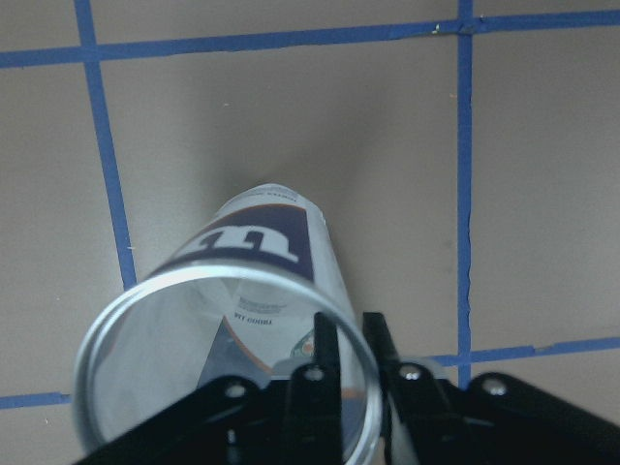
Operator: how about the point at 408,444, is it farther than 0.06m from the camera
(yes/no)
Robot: Yes
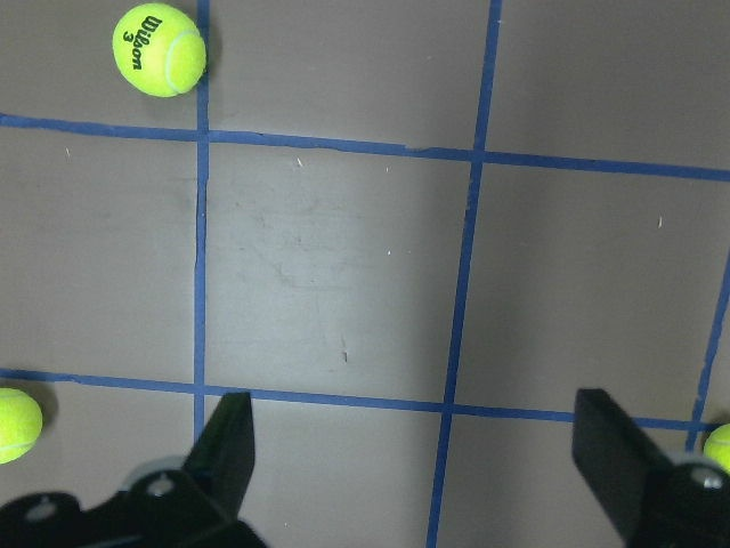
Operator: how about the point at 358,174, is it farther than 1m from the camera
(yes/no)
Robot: No
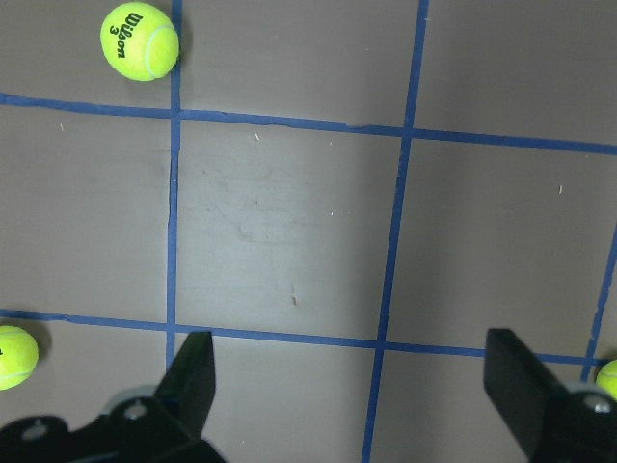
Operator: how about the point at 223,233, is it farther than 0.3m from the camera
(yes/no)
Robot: Yes
